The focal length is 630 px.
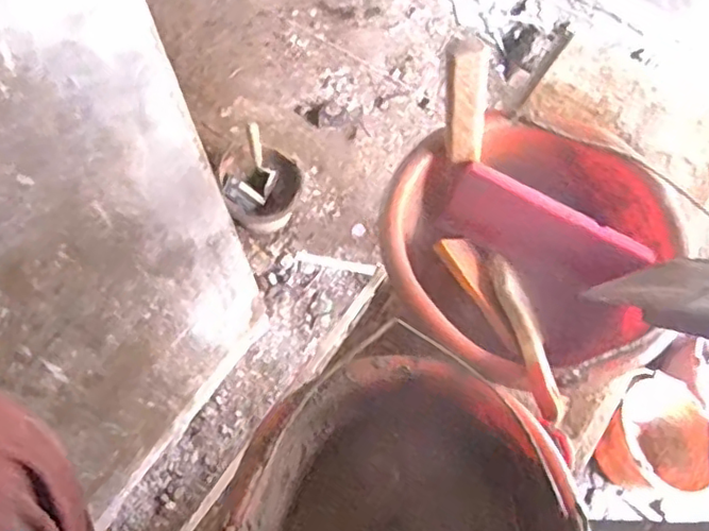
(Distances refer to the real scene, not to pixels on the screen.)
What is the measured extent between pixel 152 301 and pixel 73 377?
0.547ft

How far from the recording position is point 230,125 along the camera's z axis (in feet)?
6.33

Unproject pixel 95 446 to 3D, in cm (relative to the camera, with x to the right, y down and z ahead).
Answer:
(-49.5, 34.6, 120.5)

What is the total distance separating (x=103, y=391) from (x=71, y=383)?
116 mm

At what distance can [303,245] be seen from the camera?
1819 mm

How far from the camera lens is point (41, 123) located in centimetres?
62.9

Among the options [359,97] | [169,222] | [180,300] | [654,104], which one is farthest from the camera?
[359,97]

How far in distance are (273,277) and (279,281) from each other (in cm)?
2.3

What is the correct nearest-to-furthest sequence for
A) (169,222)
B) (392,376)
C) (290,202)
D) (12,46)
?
1. (392,376)
2. (12,46)
3. (169,222)
4. (290,202)

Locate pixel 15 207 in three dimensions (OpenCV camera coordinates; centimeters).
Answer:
(-35.7, -6.1, 66.6)

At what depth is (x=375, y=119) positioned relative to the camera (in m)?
1.96

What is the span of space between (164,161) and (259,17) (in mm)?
1367

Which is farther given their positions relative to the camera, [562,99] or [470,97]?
[562,99]

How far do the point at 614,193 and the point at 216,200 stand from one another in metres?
0.65

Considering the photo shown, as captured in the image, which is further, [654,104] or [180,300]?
[180,300]

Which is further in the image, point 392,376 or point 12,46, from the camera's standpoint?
point 12,46

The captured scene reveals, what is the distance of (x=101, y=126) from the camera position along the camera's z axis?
698mm

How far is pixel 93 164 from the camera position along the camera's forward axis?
72.8 cm

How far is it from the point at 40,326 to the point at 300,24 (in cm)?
148.3

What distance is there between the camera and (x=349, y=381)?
47.6 cm

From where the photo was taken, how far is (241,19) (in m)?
2.03

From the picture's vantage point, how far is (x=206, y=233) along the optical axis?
1.05 meters

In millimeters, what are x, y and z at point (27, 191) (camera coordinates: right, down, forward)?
(-344, -78, 664)
